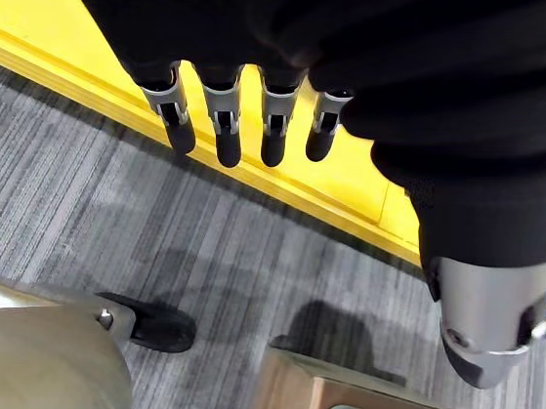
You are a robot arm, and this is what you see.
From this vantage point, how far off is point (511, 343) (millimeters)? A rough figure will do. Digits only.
109
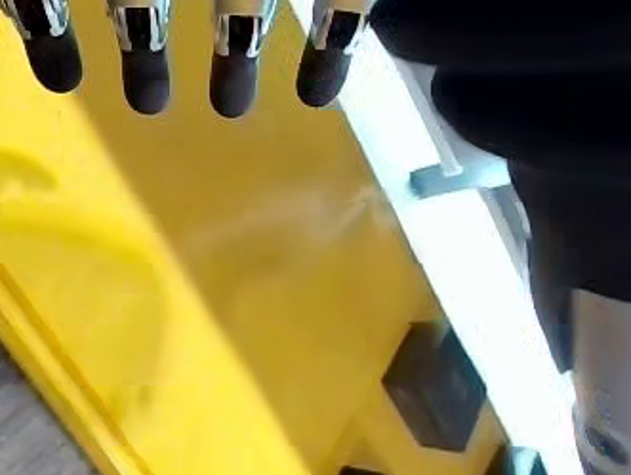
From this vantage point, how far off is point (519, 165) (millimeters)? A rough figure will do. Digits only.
72
